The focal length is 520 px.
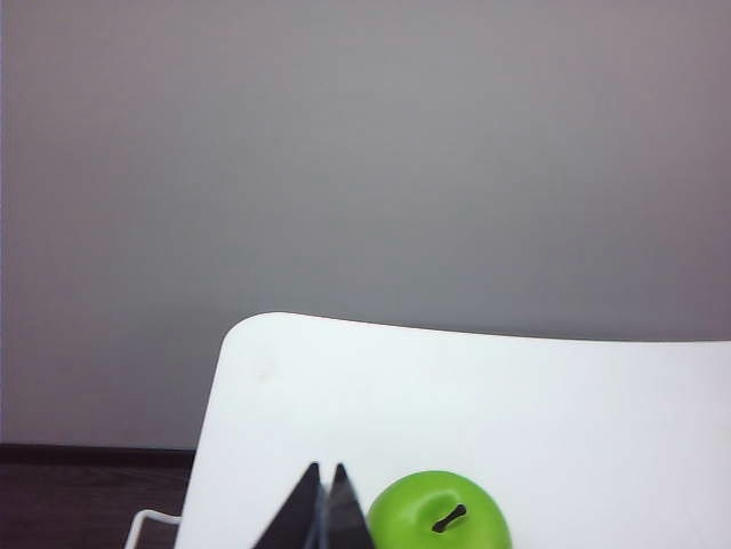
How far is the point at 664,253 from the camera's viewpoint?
876 millimetres

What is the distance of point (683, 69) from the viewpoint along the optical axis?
2.296ft

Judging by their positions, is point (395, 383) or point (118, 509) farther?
point (118, 509)

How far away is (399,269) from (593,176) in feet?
1.080

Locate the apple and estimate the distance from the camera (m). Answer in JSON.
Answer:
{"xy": [440, 516], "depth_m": 0.269}

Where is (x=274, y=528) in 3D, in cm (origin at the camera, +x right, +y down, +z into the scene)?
(-1.5, 3.8, 7.9)

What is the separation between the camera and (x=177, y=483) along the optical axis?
3.571 feet

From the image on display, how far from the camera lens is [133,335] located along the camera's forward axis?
0.903m

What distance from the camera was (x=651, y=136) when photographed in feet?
2.475

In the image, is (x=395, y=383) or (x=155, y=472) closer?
(x=395, y=383)

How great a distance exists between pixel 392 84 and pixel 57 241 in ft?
1.806

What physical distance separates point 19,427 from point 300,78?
886 millimetres

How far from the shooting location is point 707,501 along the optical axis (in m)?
0.372

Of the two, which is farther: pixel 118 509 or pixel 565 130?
pixel 118 509

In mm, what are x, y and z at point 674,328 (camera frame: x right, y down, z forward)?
(559, 99, 974)

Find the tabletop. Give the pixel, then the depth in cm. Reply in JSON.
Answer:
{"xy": [480, 390], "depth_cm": 44.3}

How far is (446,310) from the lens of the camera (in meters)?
0.917

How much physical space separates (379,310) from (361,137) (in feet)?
1.030

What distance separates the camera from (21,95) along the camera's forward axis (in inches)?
26.01
